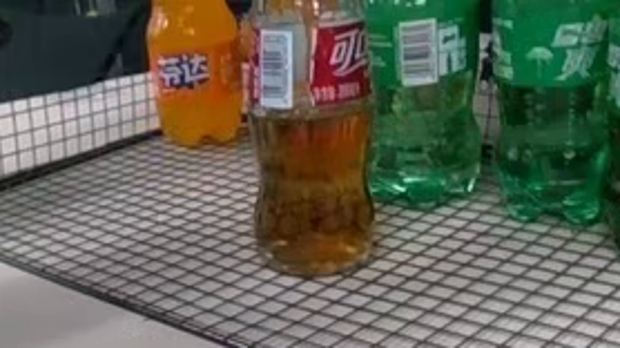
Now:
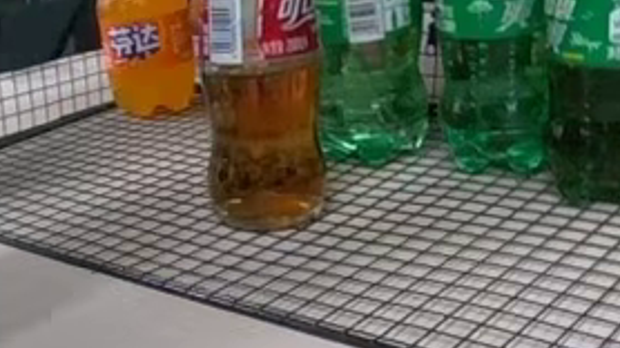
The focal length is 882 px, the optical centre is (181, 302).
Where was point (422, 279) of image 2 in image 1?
[471, 338]
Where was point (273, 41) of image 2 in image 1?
[324, 86]
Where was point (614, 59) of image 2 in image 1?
out of view
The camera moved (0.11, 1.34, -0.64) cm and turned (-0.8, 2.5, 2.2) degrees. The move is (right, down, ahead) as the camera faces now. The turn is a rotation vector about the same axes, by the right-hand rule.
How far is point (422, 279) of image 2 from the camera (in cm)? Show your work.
Match in image 1: (471, 338)
Lens distortion: small
With the camera's turn undone = (471, 338) rotated by (0.8, -2.5, -2.2) degrees = (430, 315)
Disparity in y = 315 - 279 = 36 px
Pixels from centre = 315 - 302 = 13 px
Depth = (focal length * move down - pixels from centre * move ahead) / disparity = (882 * 1.34 - 13 * (-0.64)) / 36 = (1181.88 - (-8.32)) / 36 = 1190.2 / 36 = 33.1 cm
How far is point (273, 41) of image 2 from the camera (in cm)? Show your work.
Match in image 1: (324, 86)
Lens distortion: small
With the camera's turn undone = (324, 86) rotated by (0.8, -2.5, -2.2) degrees = (277, 70)
Disparity in y = 70 - 41 = 29 px
Pixels from centre = 70 - 302 = -232 px
Depth = (focal length * move down - pixels from centre * move ahead) / disparity = (882 * 1.34 - (-232) * (-0.64)) / 29 = (1181.88 - 148.48) / 29 = 1033.4 / 29 = 35.6 cm
